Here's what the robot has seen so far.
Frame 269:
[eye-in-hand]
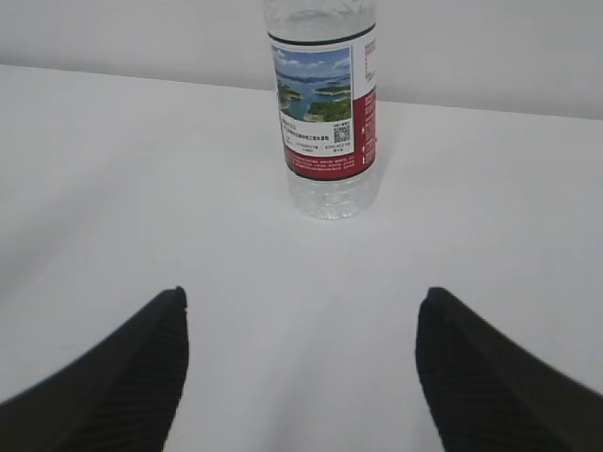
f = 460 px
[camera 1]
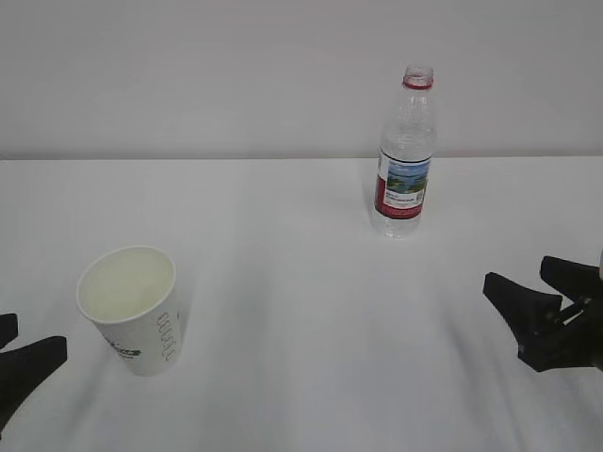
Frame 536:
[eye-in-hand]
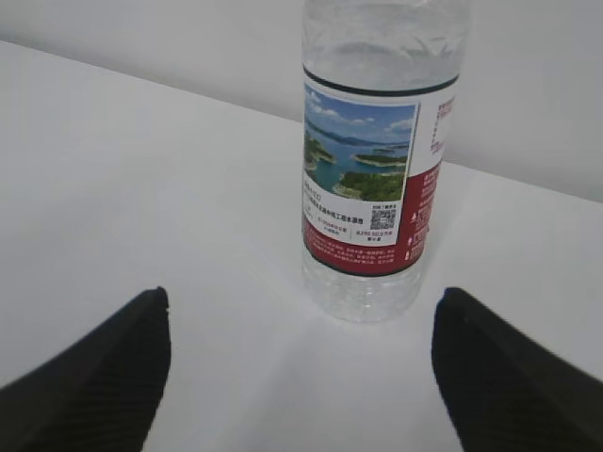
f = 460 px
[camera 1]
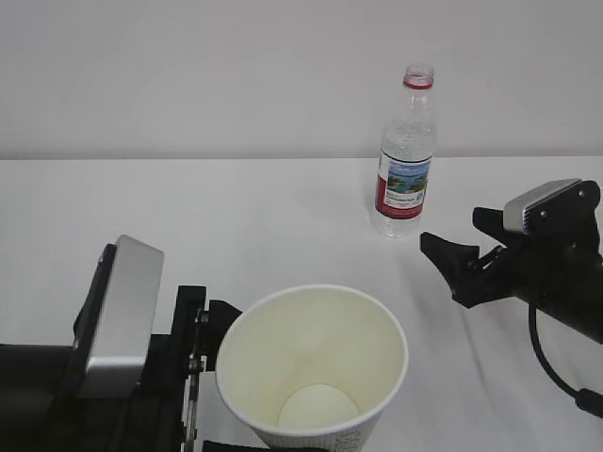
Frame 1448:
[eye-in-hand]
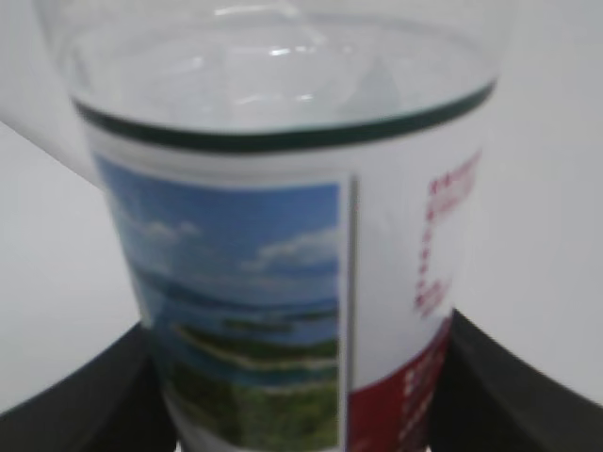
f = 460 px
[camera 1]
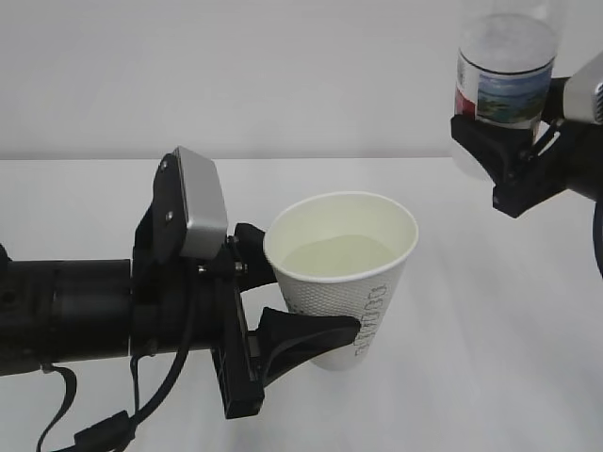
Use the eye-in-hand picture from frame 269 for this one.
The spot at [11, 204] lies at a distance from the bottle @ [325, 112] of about 27.0 cm.
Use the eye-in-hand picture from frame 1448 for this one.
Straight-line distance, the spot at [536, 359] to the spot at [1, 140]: 46.0 cm.
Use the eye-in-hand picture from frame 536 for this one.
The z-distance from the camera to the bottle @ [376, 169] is 18.2 cm.
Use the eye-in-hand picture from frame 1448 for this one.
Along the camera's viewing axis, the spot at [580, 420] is 6.4 cm out.
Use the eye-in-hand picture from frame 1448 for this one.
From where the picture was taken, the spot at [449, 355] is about 9.2 cm away.
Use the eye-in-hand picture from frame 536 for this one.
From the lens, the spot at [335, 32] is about 16.6 cm away.
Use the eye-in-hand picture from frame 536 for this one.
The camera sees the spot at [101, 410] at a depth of 8.2 cm.
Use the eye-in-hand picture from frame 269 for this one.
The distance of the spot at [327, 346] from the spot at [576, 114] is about 32.9 cm.
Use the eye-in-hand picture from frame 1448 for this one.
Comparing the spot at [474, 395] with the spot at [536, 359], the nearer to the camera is the spot at [474, 395].
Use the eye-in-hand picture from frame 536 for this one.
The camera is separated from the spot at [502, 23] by 31.2 cm.
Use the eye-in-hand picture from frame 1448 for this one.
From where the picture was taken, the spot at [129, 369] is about 8.0 cm away.
